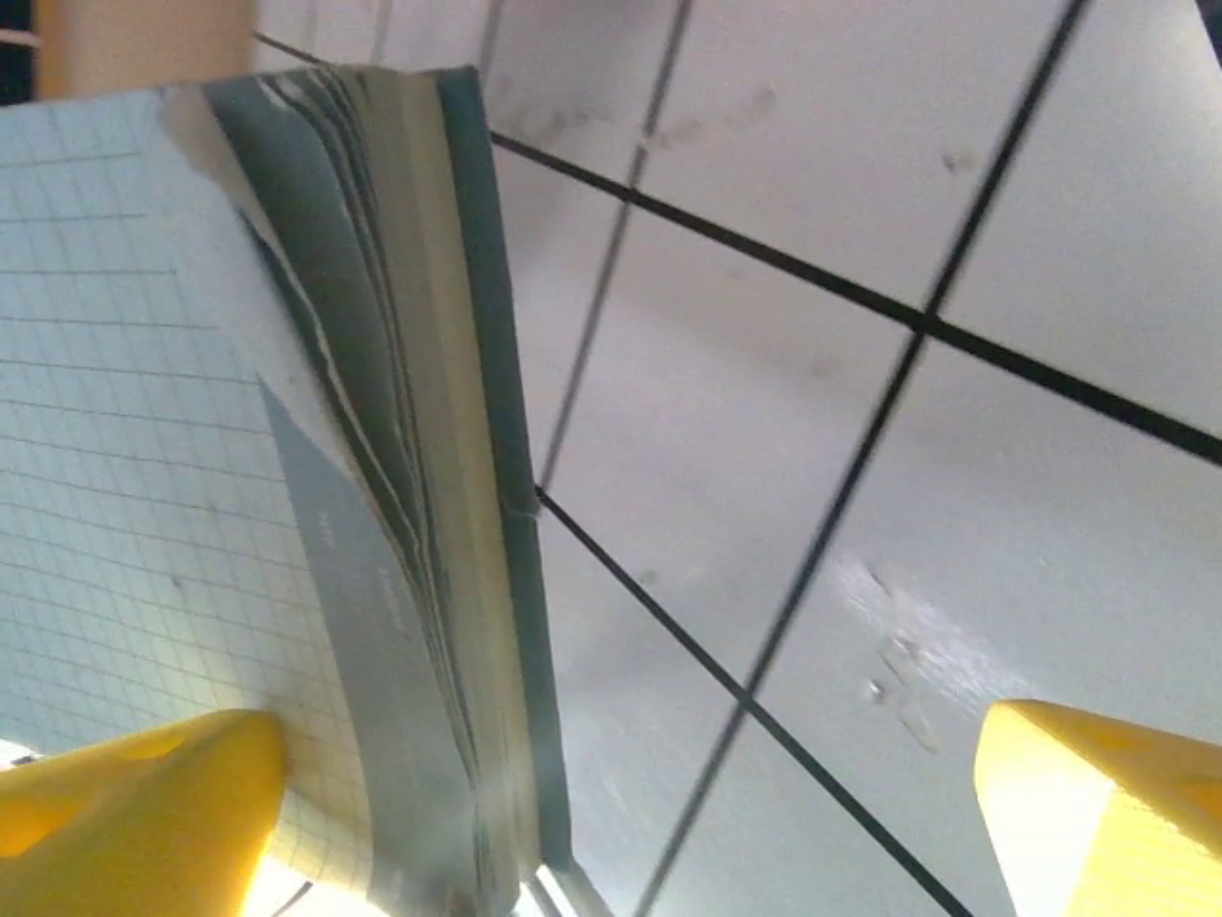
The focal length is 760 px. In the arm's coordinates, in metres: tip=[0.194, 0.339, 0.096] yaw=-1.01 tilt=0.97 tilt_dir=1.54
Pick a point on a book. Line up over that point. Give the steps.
Book: pixel (270, 495)
Spot straight below the gripper: (957, 640)
Gap right in the image ≈ -0.004 m
Gap up in the image ≈ 0.032 m
Image right, in the arm's axes = (cos(yaw), sin(yaw)) = (cos(-1.01), sin(-1.01)) = (0.532, -0.847)
Image up, in the arm's axes = (-sin(yaw), cos(yaw)) = (0.847, 0.532)
Move = gap right * image right + gap up * image up = -0.004 * (0.532, -0.847) + 0.032 * (0.847, 0.532) = (0.025, 0.020) m
Target = tip + move = (0.194, 0.339) + (0.025, 0.020) = (0.219, 0.359) m
Length of the move = sqrt(0.025^2 + 0.020^2) = 0.032 m
Lined up already (within 0.02 m)? 0.032 >= 0.02, so no
